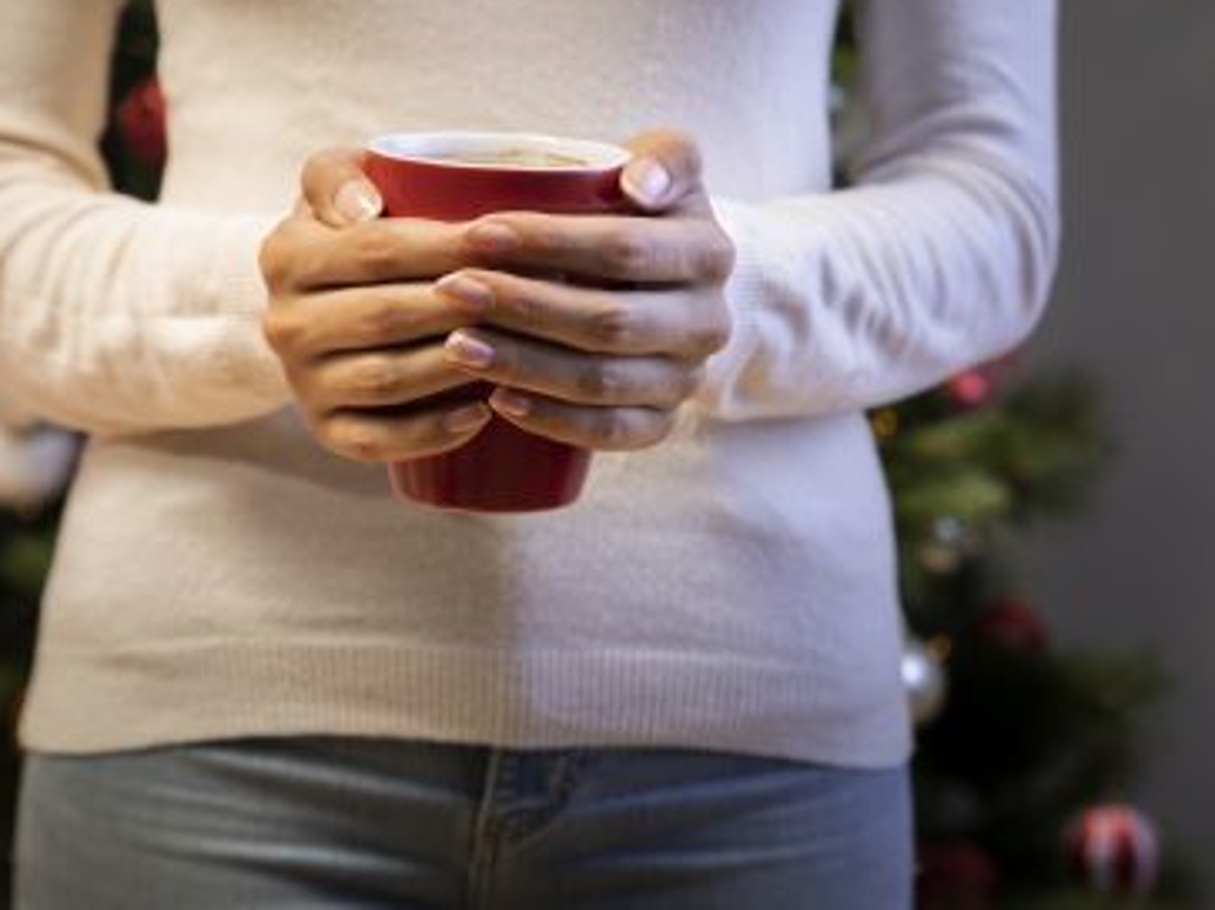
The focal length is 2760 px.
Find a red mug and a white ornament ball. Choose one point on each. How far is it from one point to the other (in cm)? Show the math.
Red mug: pixel (466, 199), depth ≈ 76.4 cm
White ornament ball: pixel (11, 460), depth ≈ 146.5 cm
Gap in the image plane ≈ 26.2 cm
Depth gap = 146.5 - 76.4 = 70.1 cm
Distance = sqrt(gap in the image plane^2 + depth gap^2) = sqrt(26.2^2 + 70.1^2) = 74.8 cm
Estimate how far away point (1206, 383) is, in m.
1.775
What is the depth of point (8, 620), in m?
1.610
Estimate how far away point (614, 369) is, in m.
0.770
